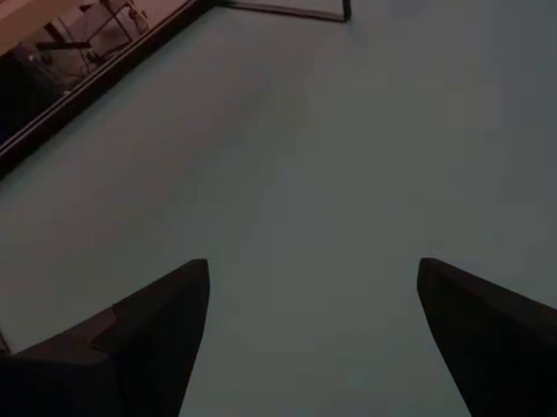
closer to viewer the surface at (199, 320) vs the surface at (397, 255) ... The surface at (199, 320)
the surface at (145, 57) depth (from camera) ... 44.3 centimeters
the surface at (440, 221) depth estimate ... 21.3 centimeters
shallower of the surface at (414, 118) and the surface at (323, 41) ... The surface at (414, 118)
